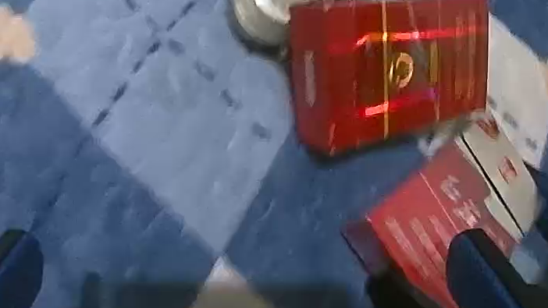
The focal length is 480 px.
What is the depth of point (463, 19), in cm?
17.8
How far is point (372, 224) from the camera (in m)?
0.17
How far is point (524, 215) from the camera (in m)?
0.19
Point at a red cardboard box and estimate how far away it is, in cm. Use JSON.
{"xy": [374, 70], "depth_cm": 16.5}
